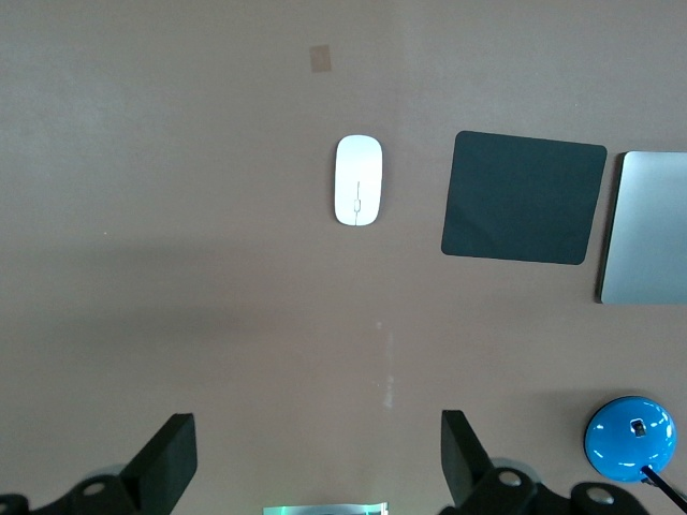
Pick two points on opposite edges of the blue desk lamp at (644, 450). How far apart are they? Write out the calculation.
Real span ~ 12.8 cm
Endpoints: (631, 482), (664, 407)
Span in pixels = sqrt((664 - 631)**2 + (482 - 407)**2) = 82 px
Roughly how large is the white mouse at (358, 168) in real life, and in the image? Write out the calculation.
Real span ~ 11.3 cm
Endpoints: (358, 135), (358, 225)
Span in pixels = 225 - 135 = 90 px
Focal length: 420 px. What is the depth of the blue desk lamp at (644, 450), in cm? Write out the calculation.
Depth = focal length * real span / span in pixels = 420 * 12.8 / 82 = 65.6 cm
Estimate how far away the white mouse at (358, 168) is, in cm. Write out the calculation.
Depth = focal length * real span / span in pixels = 420 * 11.3 / 90 = 52.7 cm
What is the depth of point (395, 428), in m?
0.62
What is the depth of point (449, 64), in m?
0.51
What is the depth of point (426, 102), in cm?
51.9
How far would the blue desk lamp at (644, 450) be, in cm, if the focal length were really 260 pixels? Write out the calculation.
Depth = focal length * real span / span in pixels = 260 * 12.8 / 82 = 40.6 cm
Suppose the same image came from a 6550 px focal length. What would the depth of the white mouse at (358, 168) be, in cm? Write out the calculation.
Depth = focal length * real span / span in pixels = 6550 * 11.3 / 90 = 822.4 cm
